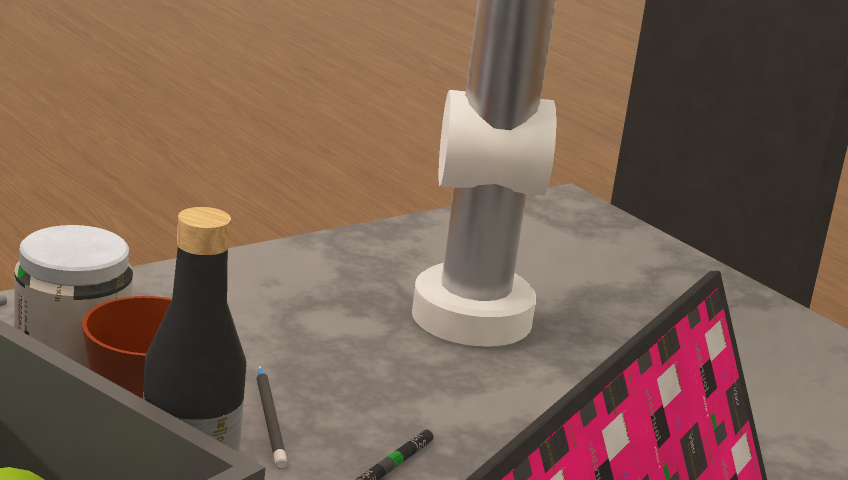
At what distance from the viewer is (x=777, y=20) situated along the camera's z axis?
77.11 inches

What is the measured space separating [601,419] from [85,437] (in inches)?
12.41

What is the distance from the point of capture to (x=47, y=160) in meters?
3.429

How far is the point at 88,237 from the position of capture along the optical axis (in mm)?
1145

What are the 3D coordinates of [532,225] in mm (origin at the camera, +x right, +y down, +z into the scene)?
(108, -14, 1538)

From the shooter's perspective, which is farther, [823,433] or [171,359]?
[823,433]

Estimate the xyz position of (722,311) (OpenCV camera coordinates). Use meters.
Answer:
(0.191, 0.046, 0.993)

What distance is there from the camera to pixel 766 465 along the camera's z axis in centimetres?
116.0

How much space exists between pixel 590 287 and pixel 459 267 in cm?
18.7

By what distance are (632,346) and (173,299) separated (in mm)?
266

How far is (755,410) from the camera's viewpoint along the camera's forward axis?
1.237m

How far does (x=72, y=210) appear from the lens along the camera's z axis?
10.485 feet

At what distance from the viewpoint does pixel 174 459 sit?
0.887 m

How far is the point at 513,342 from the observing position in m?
1.289

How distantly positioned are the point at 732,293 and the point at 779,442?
27.0 cm

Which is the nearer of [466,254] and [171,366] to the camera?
[171,366]

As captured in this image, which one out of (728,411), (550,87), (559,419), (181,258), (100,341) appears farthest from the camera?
(550,87)
